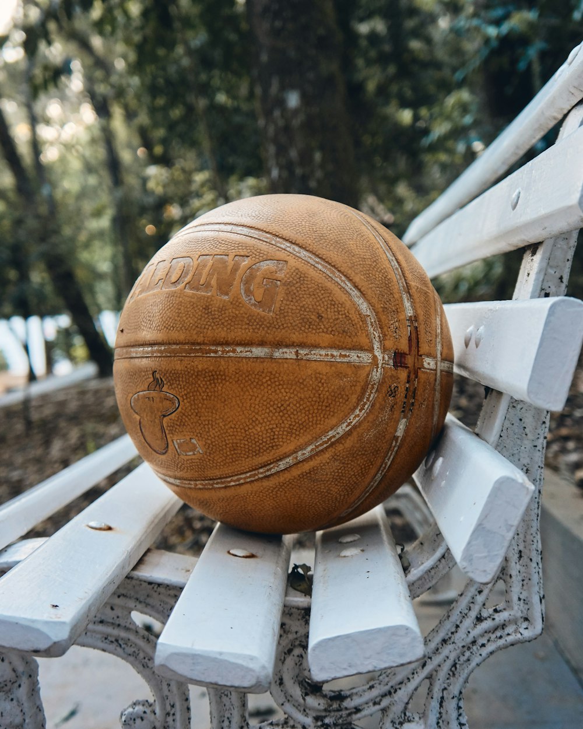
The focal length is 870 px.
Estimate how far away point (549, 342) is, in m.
0.51
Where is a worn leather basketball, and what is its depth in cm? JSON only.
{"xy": [283, 364], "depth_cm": 60.1}
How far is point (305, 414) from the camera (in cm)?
60.3
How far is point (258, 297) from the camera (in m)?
0.61
